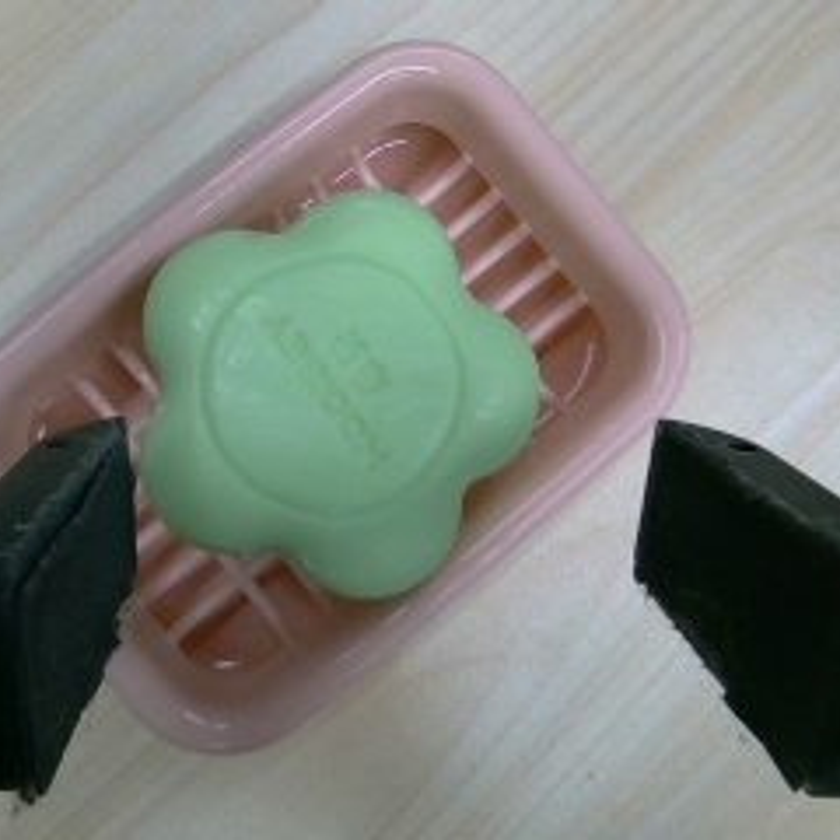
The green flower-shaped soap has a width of 6.2 cm.
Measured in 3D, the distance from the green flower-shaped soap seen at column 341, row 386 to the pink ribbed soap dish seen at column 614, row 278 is 6.0 cm.
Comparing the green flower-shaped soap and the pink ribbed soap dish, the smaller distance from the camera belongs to the green flower-shaped soap.
